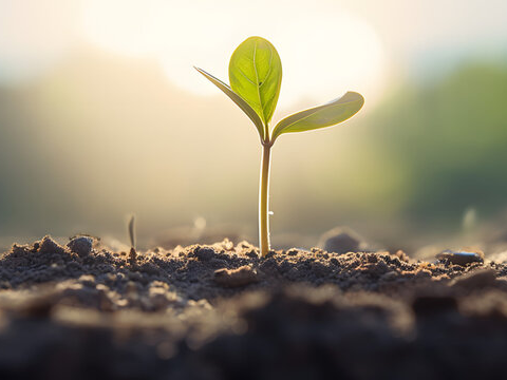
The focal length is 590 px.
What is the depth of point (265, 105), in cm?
18.0
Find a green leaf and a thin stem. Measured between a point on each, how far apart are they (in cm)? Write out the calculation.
Green leaf: pixel (257, 75), depth ≈ 17.6 cm
Thin stem: pixel (264, 202), depth ≈ 17.7 cm
Offset across the image ≈ 3.8 cm
Depth offset = 17.7 - 17.6 = 0.1 cm
Distance = sqrt(offset across the image^2 + depth offset^2) = sqrt(3.8^2 + 0.1^2) = 3.8 cm
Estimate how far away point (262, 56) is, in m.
0.17
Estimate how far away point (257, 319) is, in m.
0.08
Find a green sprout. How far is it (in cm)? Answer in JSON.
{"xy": [263, 100], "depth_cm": 17.9}
